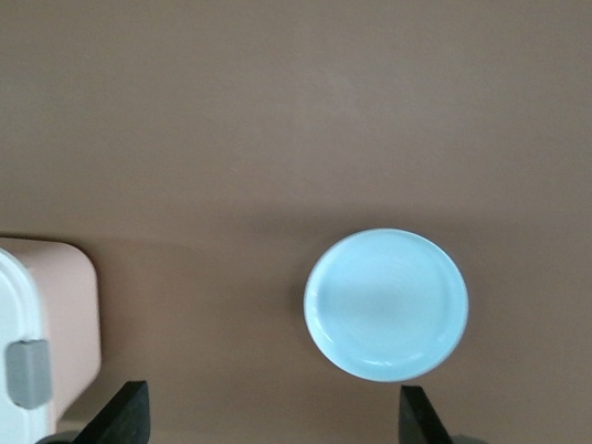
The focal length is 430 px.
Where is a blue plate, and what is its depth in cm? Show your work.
Location: (386, 297)
Endpoints: (313, 268), (457, 341)
Apparent size = sqrt((457 - 313)^2 + (341 - 268)^2) = 161 px
Real size: about 18.7 cm
Distance from the camera = focal length * real size / apparent size = 430 * 18.7 / 161 = 49.9 cm
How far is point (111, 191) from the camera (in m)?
0.52
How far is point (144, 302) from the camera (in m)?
0.54
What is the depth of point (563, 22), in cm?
43.7
